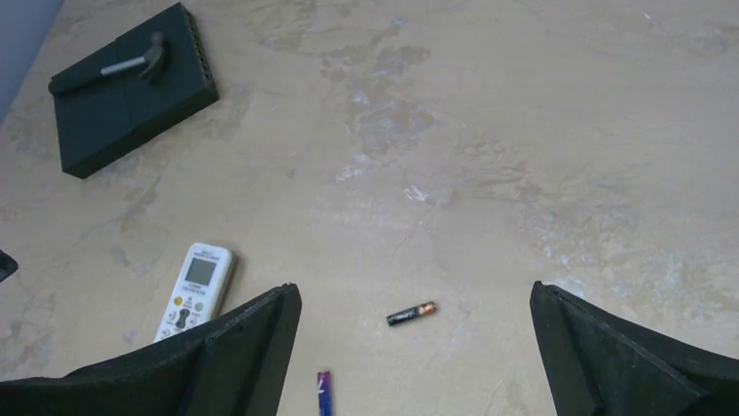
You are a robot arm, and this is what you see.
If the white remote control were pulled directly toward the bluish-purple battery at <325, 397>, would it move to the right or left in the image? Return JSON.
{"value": "right"}
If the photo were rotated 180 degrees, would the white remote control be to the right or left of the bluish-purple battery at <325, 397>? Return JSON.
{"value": "right"}
